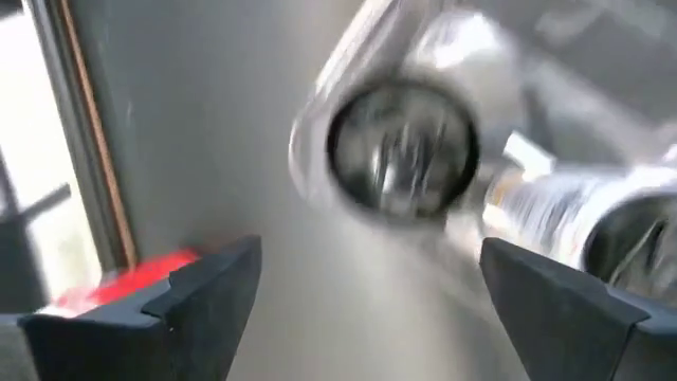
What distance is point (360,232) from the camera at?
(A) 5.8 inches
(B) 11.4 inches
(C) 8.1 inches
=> B
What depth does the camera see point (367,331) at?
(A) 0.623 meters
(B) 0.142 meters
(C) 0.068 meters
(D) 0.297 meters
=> D
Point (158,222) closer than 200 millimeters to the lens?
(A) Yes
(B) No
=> B
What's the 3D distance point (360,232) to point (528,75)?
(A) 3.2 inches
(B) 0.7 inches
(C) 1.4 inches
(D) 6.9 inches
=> D
